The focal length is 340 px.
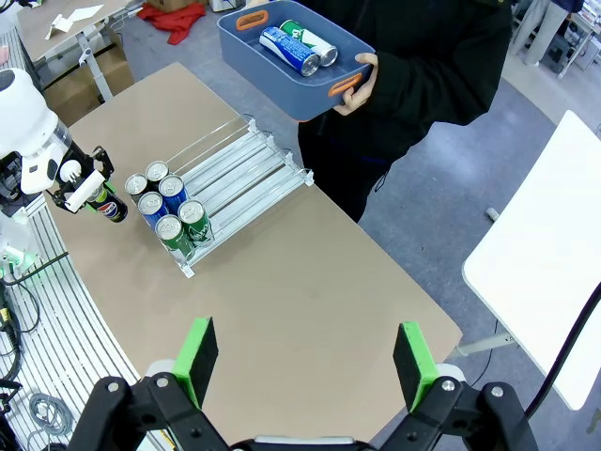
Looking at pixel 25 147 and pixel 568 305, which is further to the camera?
pixel 568 305

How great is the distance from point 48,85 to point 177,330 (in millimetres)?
1992

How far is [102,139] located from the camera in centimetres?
85.2

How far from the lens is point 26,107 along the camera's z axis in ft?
1.119

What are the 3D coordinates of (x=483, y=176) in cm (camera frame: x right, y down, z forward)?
(123.1, -39.4, 200.5)

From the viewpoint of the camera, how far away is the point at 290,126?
2033 mm

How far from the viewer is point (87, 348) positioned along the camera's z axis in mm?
742

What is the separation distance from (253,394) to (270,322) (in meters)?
0.154

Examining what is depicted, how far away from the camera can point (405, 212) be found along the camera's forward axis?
1.855 m

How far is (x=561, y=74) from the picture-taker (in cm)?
272.6

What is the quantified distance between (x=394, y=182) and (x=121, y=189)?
154.4 centimetres

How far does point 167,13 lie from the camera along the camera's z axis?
243.9cm

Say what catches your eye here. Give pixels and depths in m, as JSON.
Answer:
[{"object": "dispenser", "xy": [245, 163], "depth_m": 0.834}, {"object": "loose green can", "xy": [313, 39], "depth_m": 0.581}, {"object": "loose blue can", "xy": [287, 51], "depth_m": 0.569}]

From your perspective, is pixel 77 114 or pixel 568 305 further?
pixel 77 114

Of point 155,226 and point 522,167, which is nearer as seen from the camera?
point 155,226

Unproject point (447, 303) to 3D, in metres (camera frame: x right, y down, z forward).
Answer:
(0.794, 0.368, 1.663)

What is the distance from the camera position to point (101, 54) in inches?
67.77

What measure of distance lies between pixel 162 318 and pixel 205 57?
223.0cm
